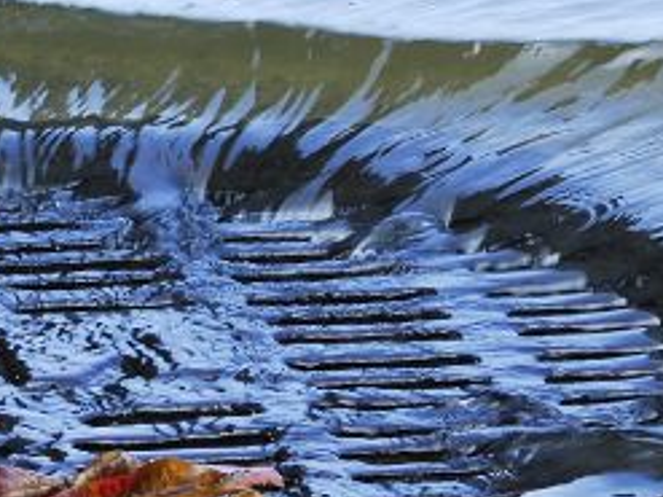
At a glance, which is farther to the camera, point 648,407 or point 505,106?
point 505,106

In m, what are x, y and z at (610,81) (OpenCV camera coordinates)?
(0.36, -0.22, 4.38)

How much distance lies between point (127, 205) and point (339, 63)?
518mm

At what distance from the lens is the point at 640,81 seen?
437cm

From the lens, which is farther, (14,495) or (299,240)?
(299,240)

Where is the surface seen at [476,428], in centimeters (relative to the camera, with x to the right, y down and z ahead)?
(14, 18, 327)

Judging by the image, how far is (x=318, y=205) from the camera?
13.6 ft

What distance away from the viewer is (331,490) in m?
3.09

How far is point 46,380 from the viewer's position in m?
3.42

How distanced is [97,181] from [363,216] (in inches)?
14.6

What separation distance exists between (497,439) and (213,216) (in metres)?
0.96

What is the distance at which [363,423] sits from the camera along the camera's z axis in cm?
329

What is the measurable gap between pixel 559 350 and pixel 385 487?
1.64 feet

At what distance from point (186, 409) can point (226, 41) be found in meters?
1.41

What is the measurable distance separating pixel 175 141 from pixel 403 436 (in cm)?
117

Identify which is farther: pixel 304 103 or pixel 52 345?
pixel 304 103

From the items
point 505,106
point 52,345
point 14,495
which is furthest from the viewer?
point 505,106

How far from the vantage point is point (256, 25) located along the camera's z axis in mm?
4701

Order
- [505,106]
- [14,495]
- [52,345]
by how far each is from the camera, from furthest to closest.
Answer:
1. [505,106]
2. [52,345]
3. [14,495]

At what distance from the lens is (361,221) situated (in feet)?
13.4

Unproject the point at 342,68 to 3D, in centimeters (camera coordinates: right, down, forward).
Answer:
(1, -24, 453)

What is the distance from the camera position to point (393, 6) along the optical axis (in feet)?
15.6

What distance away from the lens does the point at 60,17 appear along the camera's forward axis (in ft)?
15.7
